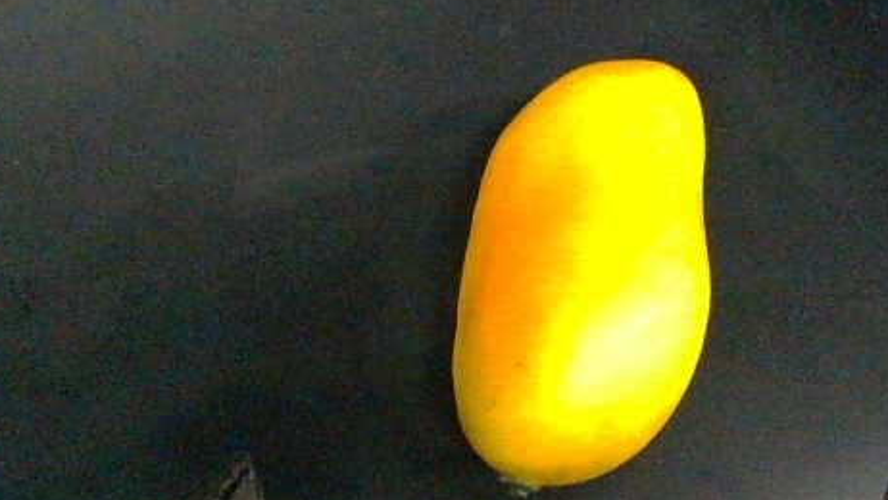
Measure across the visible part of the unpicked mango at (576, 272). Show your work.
True size ~ 5.8 cm
Endpoints: (463, 258), (709, 289)
Size in the image = sqrt((709 - 463)**2 + (289 - 258)**2) = 248 px
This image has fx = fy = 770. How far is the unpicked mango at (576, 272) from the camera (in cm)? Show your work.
Depth = focal length * true size / size in the image = 770 * 5.8 / 248 = 18.0 cm
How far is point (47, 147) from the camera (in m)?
0.24
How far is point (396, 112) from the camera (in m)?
0.24
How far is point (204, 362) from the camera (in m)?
0.21
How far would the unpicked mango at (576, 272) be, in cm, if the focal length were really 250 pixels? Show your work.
Depth = focal length * true size / size in the image = 250 * 5.8 / 248 = 5.8 cm
